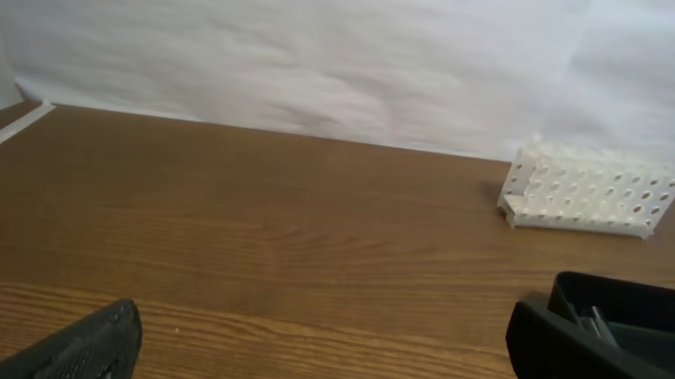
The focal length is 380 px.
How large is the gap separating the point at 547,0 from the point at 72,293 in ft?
2.14

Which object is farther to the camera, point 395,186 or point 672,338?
point 395,186

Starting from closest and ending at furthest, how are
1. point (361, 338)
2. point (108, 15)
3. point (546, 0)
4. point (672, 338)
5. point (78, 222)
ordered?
1. point (361, 338)
2. point (672, 338)
3. point (78, 222)
4. point (546, 0)
5. point (108, 15)

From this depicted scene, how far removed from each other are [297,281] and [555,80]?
1.625 feet

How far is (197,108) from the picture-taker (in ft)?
2.08

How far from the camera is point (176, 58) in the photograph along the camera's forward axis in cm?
59.4

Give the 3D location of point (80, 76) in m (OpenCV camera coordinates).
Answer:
(-0.439, -0.195, 0.620)

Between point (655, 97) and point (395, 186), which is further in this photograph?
point (655, 97)

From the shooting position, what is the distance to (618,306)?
0.34 metres

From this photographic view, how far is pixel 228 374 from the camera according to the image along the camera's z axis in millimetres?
263

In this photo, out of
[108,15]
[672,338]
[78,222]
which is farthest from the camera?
[108,15]

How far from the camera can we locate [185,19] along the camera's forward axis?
56.3 centimetres

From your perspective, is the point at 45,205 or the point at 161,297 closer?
the point at 161,297

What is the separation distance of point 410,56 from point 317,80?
0.481ft

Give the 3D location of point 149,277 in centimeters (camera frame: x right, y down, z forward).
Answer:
(-16.8, 7.9, 33.1)

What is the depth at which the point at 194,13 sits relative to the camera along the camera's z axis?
557 mm

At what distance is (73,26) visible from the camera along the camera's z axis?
1.901 feet

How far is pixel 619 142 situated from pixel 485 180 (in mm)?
239

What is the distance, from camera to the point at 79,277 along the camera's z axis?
319mm

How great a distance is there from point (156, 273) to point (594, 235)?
500mm

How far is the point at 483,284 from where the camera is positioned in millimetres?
375

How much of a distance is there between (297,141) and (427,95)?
219mm

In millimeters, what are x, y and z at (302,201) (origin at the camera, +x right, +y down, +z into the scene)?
(-44, 15, 465)
